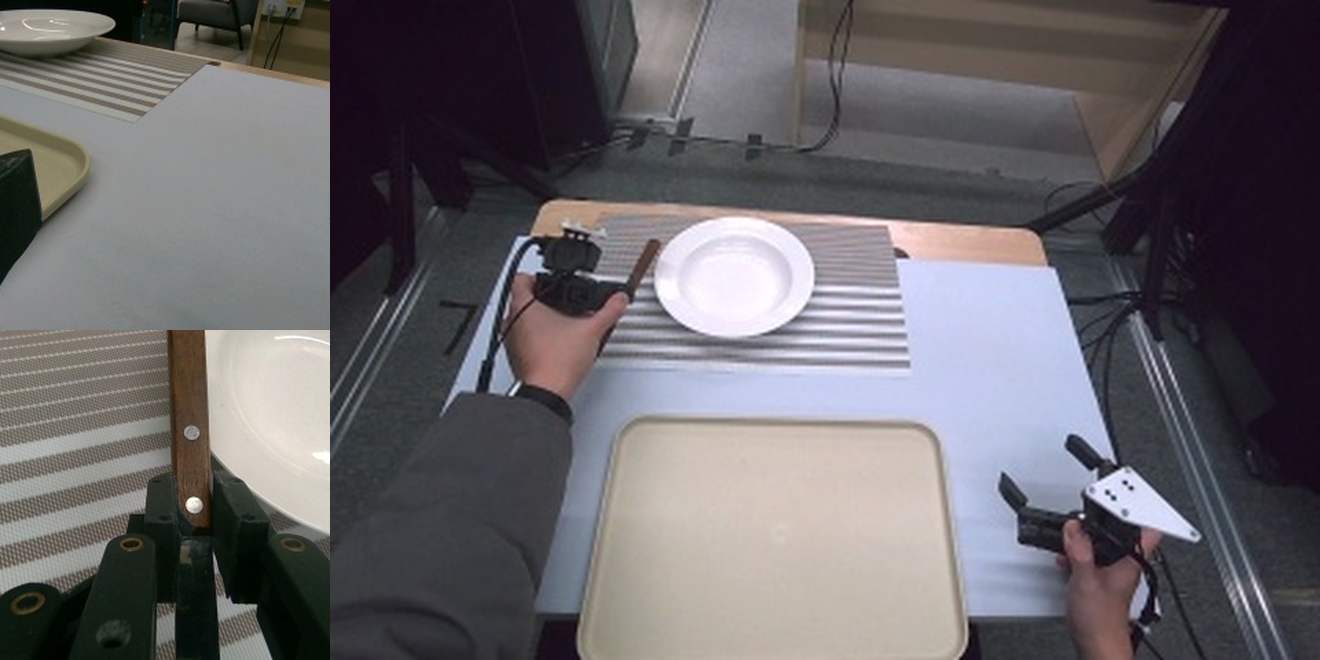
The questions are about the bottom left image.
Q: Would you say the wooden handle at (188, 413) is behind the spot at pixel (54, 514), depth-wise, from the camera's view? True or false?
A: false
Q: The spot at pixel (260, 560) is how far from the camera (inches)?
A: approx. 3.1in
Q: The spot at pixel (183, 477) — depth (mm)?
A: approx. 102mm
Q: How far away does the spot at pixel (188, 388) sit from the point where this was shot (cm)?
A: approx. 10.6cm
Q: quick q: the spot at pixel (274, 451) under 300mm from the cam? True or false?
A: true
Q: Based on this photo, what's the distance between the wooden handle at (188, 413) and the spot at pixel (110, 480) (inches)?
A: approx. 3.1in
